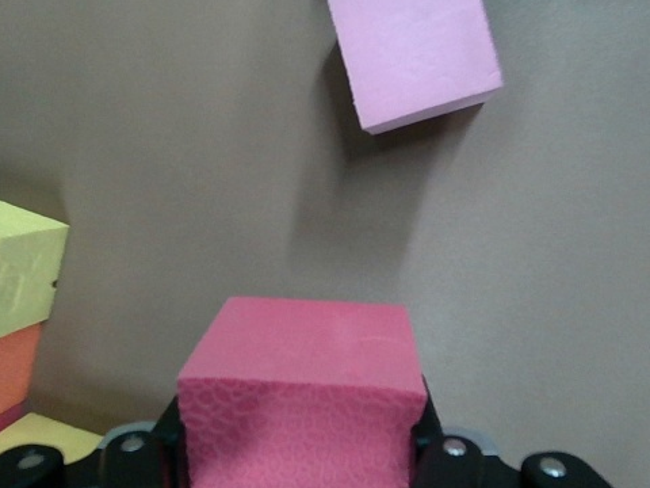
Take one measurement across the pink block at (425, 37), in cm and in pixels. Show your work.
Physical span: about 6.1 cm
Edge pixels: (344, 61), (487, 20)
Apparent span = sqrt((487 - 344)^2 + (61 - 20)^2) = 149 px
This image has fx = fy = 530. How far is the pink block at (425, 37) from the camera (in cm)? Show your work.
Depth = focal length * physical span / apparent span = 530 * 6.1 / 149 = 21.7 cm
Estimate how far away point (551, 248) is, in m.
0.28
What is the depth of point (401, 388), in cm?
12.5
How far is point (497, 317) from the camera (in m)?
0.28
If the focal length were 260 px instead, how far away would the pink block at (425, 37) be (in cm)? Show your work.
Depth = focal length * physical span / apparent span = 260 * 6.1 / 149 = 10.6 cm
